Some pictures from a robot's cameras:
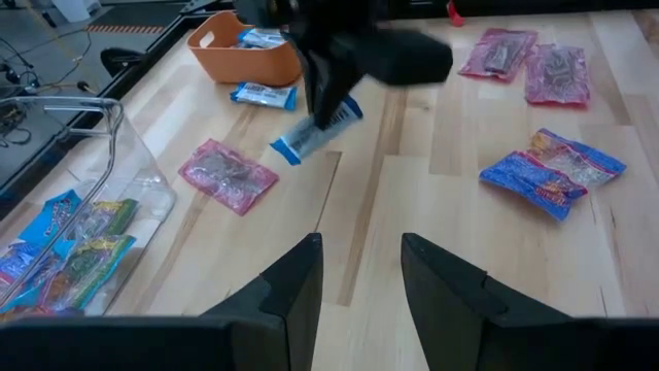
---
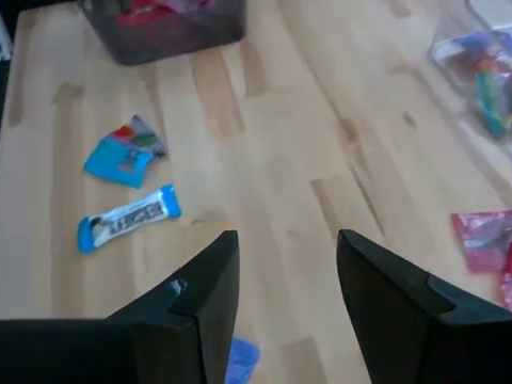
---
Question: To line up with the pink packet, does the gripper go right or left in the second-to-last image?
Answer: left

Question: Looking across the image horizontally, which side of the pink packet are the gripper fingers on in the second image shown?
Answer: left

